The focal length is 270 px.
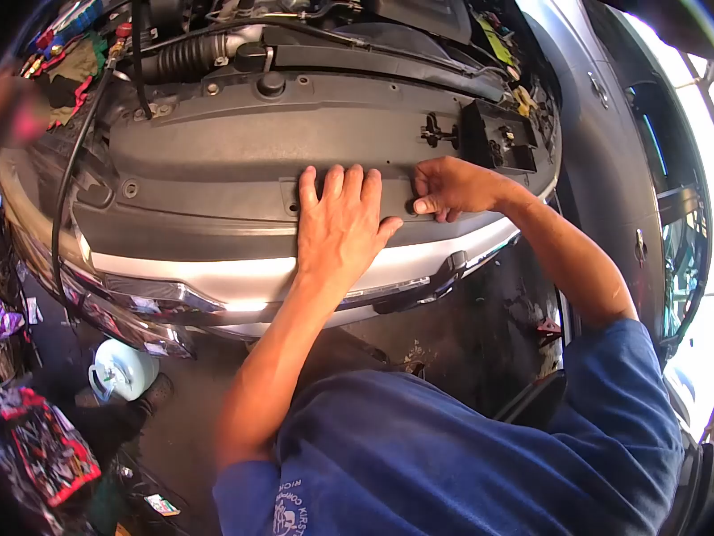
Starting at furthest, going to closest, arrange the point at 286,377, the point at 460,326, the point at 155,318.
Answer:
the point at 460,326, the point at 155,318, the point at 286,377

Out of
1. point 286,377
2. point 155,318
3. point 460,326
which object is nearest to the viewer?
point 286,377

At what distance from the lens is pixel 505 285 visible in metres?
1.810

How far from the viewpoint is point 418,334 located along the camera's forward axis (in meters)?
1.509

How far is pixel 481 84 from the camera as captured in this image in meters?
0.453

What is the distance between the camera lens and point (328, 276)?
28.0 centimetres

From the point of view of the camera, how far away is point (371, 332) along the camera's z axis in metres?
1.415

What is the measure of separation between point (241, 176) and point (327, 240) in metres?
0.115

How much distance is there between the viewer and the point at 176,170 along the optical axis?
223mm

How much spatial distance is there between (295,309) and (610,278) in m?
0.357

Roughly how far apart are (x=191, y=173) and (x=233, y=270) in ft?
0.376

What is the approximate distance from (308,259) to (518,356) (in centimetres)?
219.5

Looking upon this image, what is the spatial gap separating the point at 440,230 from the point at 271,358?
1.079ft

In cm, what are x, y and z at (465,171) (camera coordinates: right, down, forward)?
(12.9, -11.6, 29.5)

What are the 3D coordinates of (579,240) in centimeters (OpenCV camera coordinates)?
(25.1, -3.1, 23.2)

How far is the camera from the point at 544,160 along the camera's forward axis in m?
0.557

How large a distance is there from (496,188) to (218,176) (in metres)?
0.306

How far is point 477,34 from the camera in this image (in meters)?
0.441

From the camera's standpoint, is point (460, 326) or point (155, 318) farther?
point (460, 326)

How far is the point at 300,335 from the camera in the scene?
10.74 inches

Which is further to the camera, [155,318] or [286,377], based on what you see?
[155,318]

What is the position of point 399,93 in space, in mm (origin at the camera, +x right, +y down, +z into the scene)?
(63, -271, 359)
